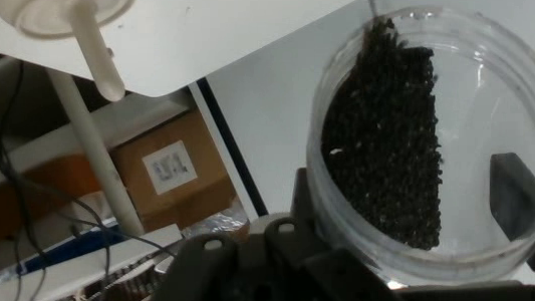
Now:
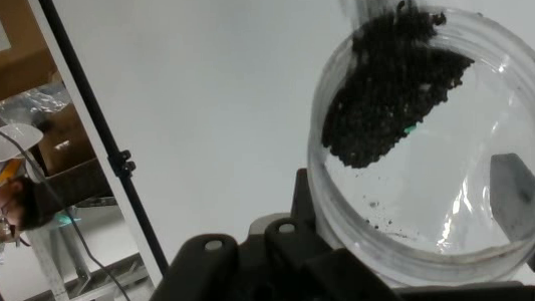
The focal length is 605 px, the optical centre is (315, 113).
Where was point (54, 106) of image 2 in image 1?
[233, 226]
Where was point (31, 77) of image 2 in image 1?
[214, 203]
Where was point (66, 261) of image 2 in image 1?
out of view
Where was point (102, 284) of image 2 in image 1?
out of view
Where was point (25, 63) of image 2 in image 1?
[209, 191]
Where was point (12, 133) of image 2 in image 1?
hidden
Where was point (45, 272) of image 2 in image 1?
out of view
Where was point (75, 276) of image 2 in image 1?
out of view
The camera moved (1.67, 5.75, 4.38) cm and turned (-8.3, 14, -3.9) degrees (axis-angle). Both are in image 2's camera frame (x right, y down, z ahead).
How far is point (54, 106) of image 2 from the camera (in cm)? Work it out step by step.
In image 1: (233, 226)
Lens distortion: small
With the camera's turn undone = (233, 226) rotated by (8.3, -14, 3.9) degrees = (72, 130)
Shift in y = 130 - 106 = 24 px
Pixels from centre = 130 - 113 = 17 px
Depth = (focal length * move down - pixels from centre * move ahead) / shift = (605 * 5.75 - 17 * 4.38) / 24 = (3478.75 - 74.46) / 24 = 3404.29 / 24 = 141.8 cm
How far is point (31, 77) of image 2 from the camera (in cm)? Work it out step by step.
In image 1: (214, 203)
Lens distortion: small
With the camera's turn undone = (214, 203) rotated by (8.3, -14, 3.9) degrees = (51, 105)
Shift in y = 105 - 77 = 28 px
Pixels from centre = 105 - 113 = -8 px
Depth = (focal length * move down - pixels from centre * move ahead) / shift = (605 * 5.75 - (-8) * 4.38) / 28 = (3478.75 - (-35.04)) / 28 = 3513.79 / 28 = 125.5 cm
